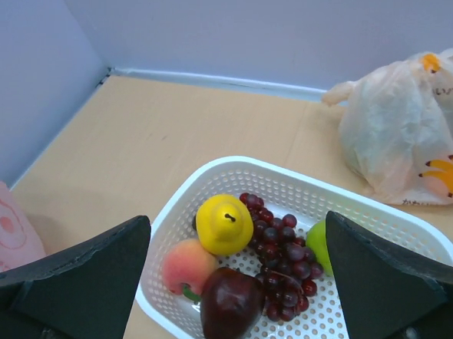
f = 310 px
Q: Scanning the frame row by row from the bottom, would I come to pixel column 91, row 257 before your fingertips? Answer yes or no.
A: yes
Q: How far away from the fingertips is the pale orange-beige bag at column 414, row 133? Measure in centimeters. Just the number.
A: 32.0
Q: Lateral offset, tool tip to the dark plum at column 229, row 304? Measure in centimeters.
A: left by 1.2
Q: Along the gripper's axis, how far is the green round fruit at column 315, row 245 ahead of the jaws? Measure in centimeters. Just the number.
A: 9.4
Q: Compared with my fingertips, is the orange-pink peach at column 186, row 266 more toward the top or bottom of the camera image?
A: bottom
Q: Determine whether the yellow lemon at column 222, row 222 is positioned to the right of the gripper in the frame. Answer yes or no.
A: no
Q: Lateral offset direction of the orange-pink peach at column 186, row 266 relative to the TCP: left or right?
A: left
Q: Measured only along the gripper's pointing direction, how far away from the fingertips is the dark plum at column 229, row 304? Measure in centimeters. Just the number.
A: 2.3
